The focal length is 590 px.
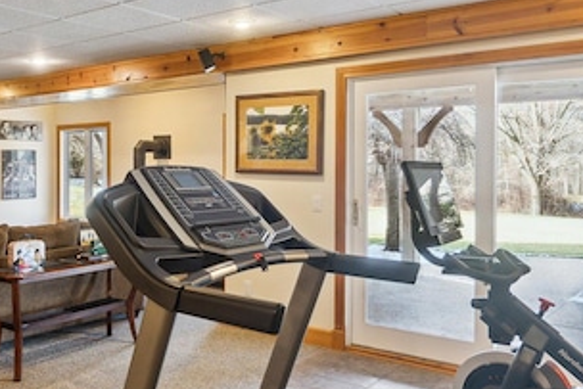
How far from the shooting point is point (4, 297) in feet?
13.3

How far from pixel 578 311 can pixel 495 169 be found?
42.5 inches

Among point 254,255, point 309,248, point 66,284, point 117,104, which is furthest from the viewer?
point 117,104

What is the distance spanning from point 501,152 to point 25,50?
398 centimetres

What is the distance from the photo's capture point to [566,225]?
14.5ft

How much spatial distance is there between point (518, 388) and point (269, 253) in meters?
1.63

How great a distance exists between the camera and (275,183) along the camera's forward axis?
16.5ft

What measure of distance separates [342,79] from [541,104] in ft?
4.41

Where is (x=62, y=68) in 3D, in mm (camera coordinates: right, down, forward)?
(-2477, -1367, 5952)

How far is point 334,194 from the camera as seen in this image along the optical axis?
475 centimetres

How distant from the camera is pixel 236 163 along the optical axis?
5227 mm

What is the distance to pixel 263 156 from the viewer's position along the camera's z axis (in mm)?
5076

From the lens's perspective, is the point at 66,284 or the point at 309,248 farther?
the point at 66,284

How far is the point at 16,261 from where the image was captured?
388 centimetres

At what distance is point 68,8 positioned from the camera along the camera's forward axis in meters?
3.62

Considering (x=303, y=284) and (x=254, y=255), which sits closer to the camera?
(x=254, y=255)

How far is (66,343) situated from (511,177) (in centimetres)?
351

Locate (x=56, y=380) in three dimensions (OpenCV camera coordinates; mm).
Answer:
(-1533, 1211, 3700)

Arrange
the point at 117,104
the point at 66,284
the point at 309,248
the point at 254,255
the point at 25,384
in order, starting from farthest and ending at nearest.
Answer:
the point at 117,104 → the point at 66,284 → the point at 25,384 → the point at 309,248 → the point at 254,255

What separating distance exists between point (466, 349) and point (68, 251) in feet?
10.1

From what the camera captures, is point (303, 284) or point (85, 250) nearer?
point (303, 284)

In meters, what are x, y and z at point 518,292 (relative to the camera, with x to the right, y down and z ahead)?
(1.50, 0.65, 4.45)

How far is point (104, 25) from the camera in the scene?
415 cm
